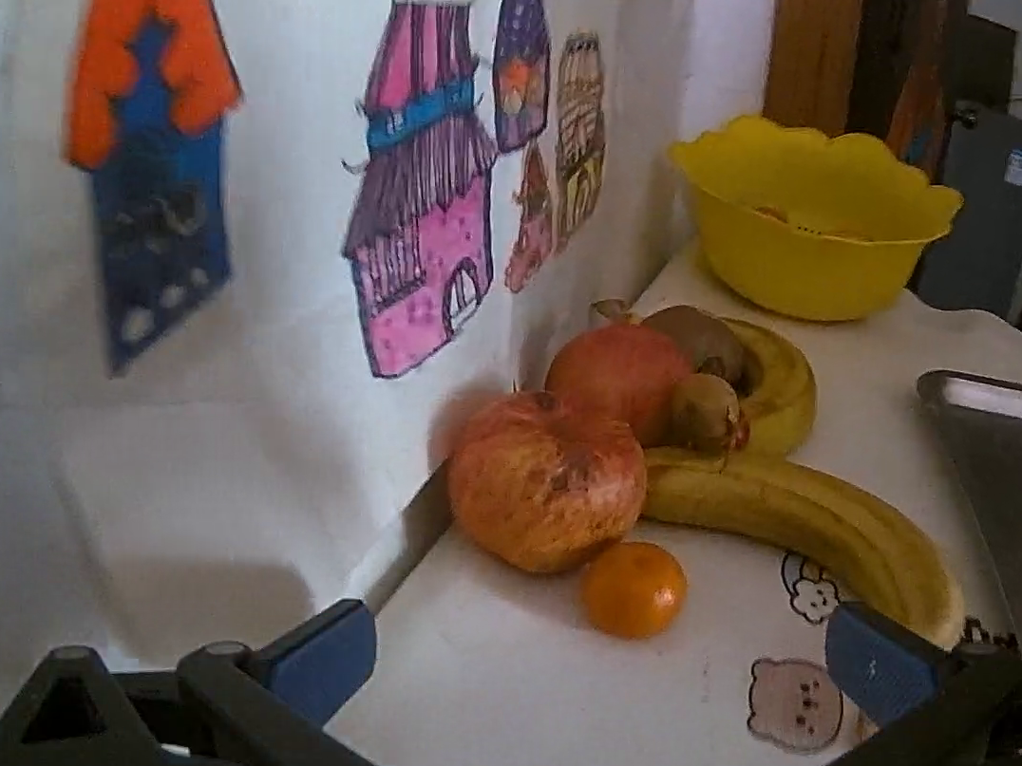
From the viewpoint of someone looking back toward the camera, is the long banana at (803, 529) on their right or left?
left

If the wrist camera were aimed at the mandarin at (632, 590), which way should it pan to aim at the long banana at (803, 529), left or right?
right

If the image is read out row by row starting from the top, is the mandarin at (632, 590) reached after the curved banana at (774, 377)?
yes

